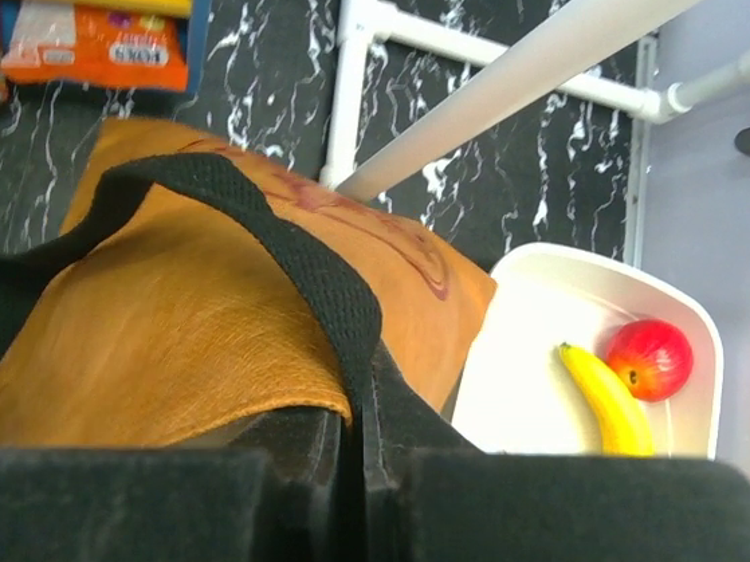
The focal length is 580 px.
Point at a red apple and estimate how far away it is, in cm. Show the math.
Position in the image: (648, 357)
Opposite edges: (625, 325), (679, 389)
Size in pixels = sqrt((679 - 625)^2 + (389 - 325)^2) = 84 px
True size: about 7.8 cm
Depth = focal length * true size / size in pixels = 580 * 7.8 / 84 = 53.9 cm
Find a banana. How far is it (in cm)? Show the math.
Position in the image: (604, 401)
Opposite edges: (589, 407), (628, 390)
Size in pixels = sqrt((628 - 589)^2 + (407 - 390)^2) = 43 px
True size: about 4.0 cm
Depth = focal length * true size / size in pixels = 580 * 4.0 / 43 = 54.0 cm
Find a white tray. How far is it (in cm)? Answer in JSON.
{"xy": [544, 294], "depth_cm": 58.7}
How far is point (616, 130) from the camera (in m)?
0.659
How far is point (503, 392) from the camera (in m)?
0.568
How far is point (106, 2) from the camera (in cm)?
36.5
